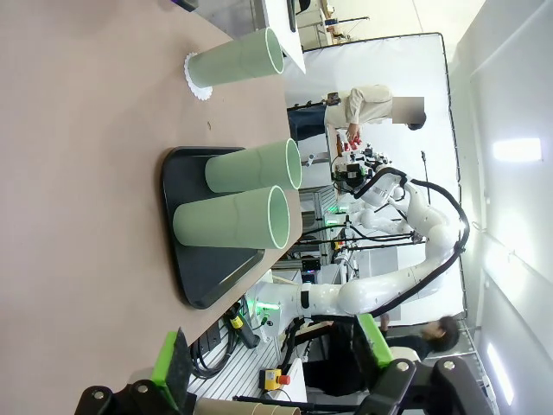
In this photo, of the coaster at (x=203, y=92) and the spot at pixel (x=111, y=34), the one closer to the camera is the spot at pixel (x=111, y=34).
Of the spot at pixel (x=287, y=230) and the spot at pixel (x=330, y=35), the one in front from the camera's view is the spot at pixel (x=287, y=230).
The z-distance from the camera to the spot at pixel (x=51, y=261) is 250 millimeters.
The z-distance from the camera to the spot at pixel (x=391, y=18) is 3690 millimeters.
